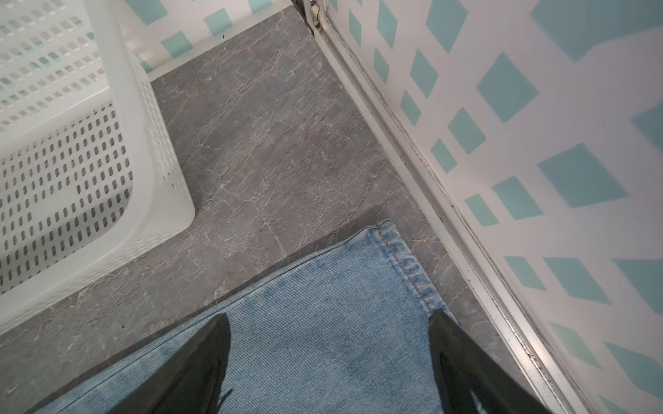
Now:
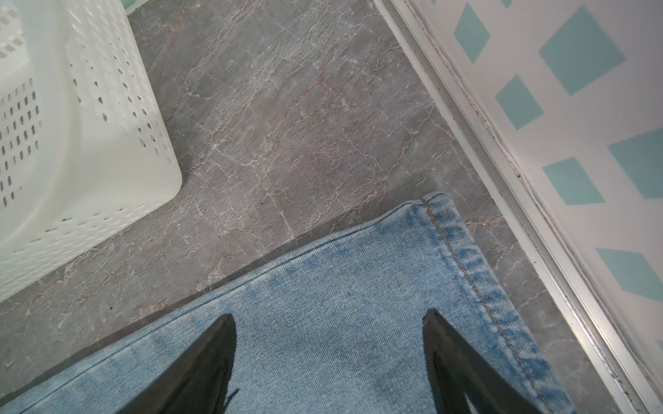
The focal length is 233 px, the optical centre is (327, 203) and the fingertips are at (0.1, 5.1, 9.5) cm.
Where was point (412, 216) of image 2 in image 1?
[369, 237]
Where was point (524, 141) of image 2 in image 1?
[453, 180]
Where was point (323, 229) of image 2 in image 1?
[309, 249]
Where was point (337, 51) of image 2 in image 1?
[318, 117]
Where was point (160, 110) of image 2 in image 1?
[176, 157]
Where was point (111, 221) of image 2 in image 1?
[140, 247]
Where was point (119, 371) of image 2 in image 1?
[127, 384]
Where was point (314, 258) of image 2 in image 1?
[299, 272]
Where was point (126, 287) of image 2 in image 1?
[138, 307]
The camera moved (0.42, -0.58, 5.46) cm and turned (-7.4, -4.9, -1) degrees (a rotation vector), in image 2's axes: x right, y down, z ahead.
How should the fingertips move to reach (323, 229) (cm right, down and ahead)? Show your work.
Same point in image 1: (309, 249)
Lens distortion: small, but non-square pixels can throw off triangulation
Estimated depth ≈ 16.9 cm
Right of the camera = (x - centre x) · depth / focal length = (323 - 327) · 16.9 / 233 = -0.3 cm
Down from the camera = (y - centre y) · depth / focal length = (229 - 203) · 16.9 / 233 = 1.9 cm
Offset = (right, down, depth) - fingertips = (-0.3, 1.9, 16.9) - (0.1, 5.1, 9.5) = (-0.4, -3.2, 7.4) cm
Is that point where the fingertips would close? no
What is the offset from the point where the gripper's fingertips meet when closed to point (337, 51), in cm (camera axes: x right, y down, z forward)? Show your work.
Same point in image 1: (318, 117)
Lens distortion: small
With the camera's turn undone = (318, 117) rotated by (7.4, 4.9, 1) degrees = (340, 81)
Parallax in y = 81 - 51 = 30 px
Pixels from centre = 81 - 203 = -122 px
Depth = (focal length · move down - pixels from centre · move ahead) / parallax = (233 · (-0.58) - (-122) · 5.46) / 30 = (-135.14 - (-666.12)) / 30 = 530.98 / 30 = 17.7 cm
Right of the camera ≈ 0.8 cm
Down from the camera ≈ -10.8 cm
Offset = (right, down, depth) - fingertips = (0.8, -10.8, 17.7) - (0.1, 5.1, 9.5) = (0.7, -15.9, 8.2) cm
Is that point where the fingertips would close? no
